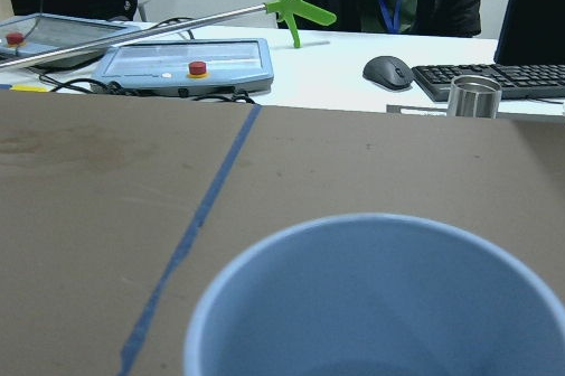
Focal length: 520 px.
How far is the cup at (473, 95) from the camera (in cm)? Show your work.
Physical span ≈ 5.6 cm
Edges: (449, 94), (500, 97)
Apparent span = √((500 - 449)² + (97 - 94)²) = 51 px
Distance from the camera = focal length × physical span / apparent span = 520 × 5.6 / 51 = 57.1 cm
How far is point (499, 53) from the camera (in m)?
0.60
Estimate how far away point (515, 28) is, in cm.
58.3
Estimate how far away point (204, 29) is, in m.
1.12
